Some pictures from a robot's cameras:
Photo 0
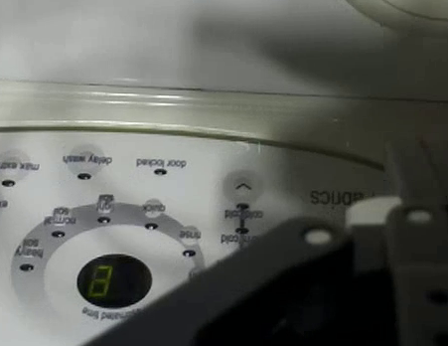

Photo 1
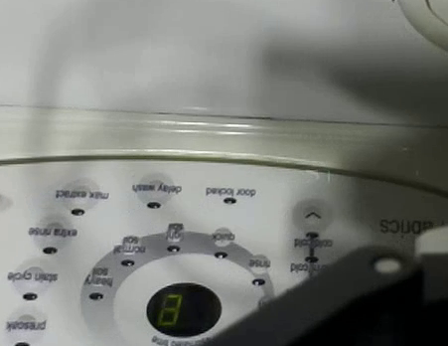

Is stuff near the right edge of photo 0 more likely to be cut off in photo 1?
yes
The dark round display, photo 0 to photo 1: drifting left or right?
right
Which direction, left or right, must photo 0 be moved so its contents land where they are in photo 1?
right
